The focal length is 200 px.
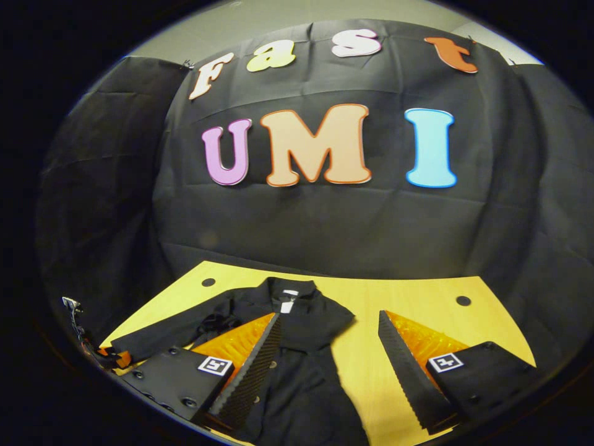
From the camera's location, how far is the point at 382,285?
1.757ft

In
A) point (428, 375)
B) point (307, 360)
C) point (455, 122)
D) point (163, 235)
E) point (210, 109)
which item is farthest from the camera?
point (163, 235)

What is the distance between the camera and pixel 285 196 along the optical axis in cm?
66.0

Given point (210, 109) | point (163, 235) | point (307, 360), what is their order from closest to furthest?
point (307, 360) < point (210, 109) < point (163, 235)

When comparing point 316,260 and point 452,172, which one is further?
point 316,260

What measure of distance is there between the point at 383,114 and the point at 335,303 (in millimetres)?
623

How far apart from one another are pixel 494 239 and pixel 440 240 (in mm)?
221

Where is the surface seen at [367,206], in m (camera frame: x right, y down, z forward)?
(0.211, -0.060, 0.585)

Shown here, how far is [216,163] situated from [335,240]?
530mm

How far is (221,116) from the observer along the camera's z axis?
0.631 m

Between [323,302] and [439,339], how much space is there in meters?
0.399

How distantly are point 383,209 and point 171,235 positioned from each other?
3.122 ft

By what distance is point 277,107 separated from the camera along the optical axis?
579 mm

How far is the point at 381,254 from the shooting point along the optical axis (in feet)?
1.978

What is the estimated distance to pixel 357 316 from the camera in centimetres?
42.2

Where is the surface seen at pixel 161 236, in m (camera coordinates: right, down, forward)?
(-0.741, 0.060, 0.916)

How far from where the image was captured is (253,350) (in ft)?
0.276

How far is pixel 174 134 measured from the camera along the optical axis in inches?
27.90

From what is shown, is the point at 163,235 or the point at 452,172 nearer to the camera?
the point at 452,172

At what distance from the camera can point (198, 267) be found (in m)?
0.689

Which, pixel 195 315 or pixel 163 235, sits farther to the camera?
pixel 163 235

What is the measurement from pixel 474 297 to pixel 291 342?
52.9cm

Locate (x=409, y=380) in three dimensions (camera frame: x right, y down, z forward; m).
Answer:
(0.049, 0.082, 0.055)
